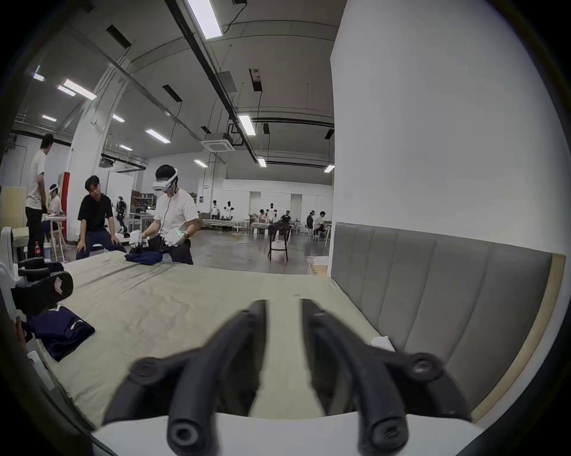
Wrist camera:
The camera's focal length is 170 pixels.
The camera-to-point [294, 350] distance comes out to 0.42 meters.
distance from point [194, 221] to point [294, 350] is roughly 1.38 meters
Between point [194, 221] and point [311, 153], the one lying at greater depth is point [311, 153].
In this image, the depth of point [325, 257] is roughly 3.71 meters.
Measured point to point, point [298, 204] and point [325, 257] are 4.46 meters apart.
